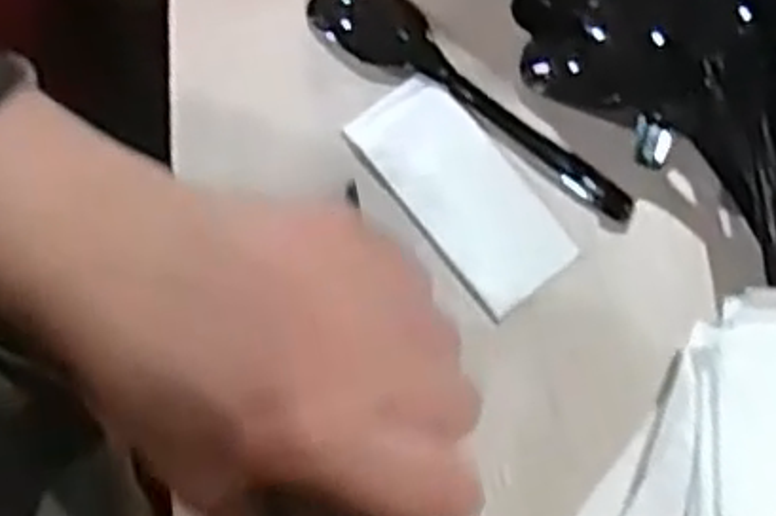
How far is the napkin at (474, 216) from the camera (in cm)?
44.8
